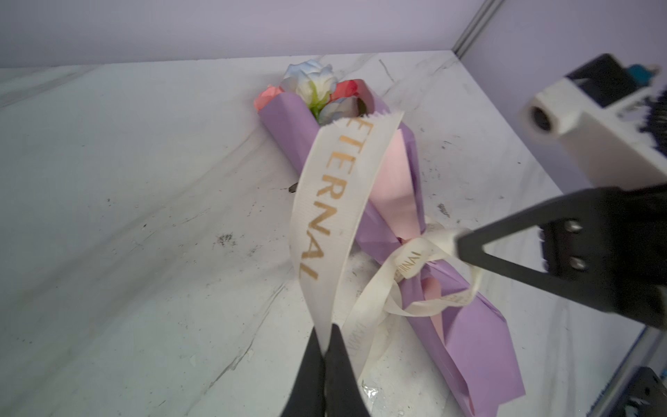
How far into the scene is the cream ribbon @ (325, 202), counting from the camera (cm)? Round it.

8 centimetres

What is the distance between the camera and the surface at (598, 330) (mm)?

397 millimetres

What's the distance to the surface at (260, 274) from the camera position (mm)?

293 millimetres

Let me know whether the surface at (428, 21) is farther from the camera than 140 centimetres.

no

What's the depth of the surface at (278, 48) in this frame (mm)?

468 millimetres

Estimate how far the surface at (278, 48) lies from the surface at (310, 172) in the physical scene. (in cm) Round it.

48 centimetres

